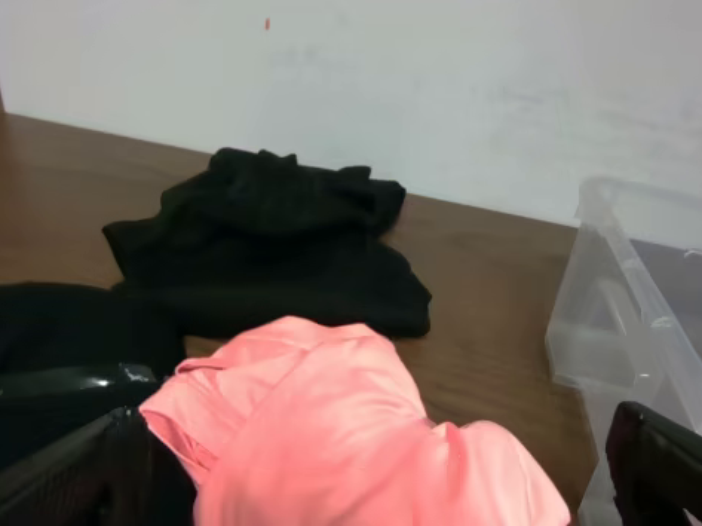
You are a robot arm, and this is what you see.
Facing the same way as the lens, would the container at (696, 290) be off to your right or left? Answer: Right.
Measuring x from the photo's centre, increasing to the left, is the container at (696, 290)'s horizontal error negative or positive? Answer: Negative.
